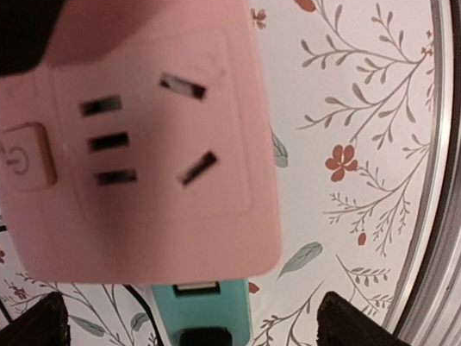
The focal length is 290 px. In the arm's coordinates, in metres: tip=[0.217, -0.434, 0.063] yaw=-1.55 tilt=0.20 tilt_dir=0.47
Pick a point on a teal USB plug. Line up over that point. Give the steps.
Teal USB plug: at (202, 309)
Spot straight below the gripper: (192, 314)
Error right in the image ≈ 0.004 m
Error up in the image ≈ 0.017 m
Image right, in the arm's axes = (cos(yaw), sin(yaw)) = (cos(-1.55), sin(-1.55)) = (0.021, -1.000)
Image up, in the arm's axes = (-sin(yaw), cos(yaw)) = (1.000, 0.021)
Move = error right × image right + error up × image up = 0.004 × (0.021, -1.000) + 0.017 × (1.000, 0.021) = (0.017, -0.004) m
Goal = tip + move = (0.217, -0.434) + (0.017, -0.004) = (0.234, -0.438) m
Length of the move = √(0.017² + (-0.004)²) = 0.017 m
Already lined up (within 0.02 m)? 0.017 < 0.02, so yes
